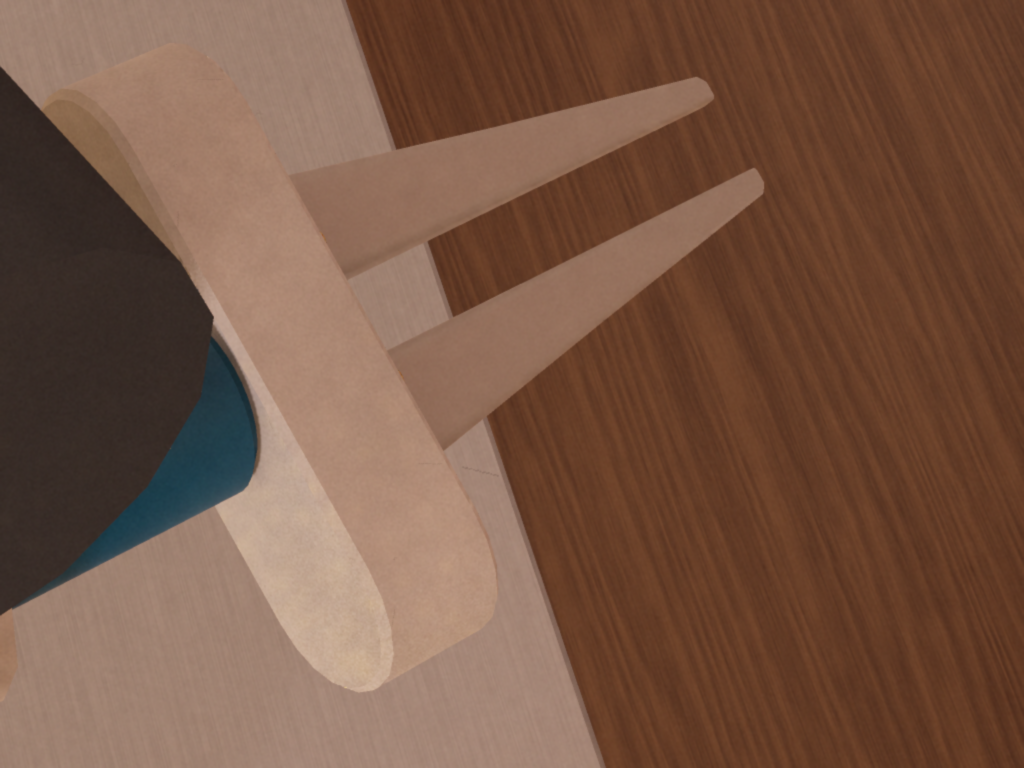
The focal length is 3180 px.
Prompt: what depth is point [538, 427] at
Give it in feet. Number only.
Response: 6.4

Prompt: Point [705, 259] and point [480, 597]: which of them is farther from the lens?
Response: point [705, 259]

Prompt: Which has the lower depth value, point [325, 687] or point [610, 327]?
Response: point [325, 687]

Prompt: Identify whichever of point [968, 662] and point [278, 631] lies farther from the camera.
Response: point [968, 662]

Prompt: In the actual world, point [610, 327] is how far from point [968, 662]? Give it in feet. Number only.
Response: 1.0

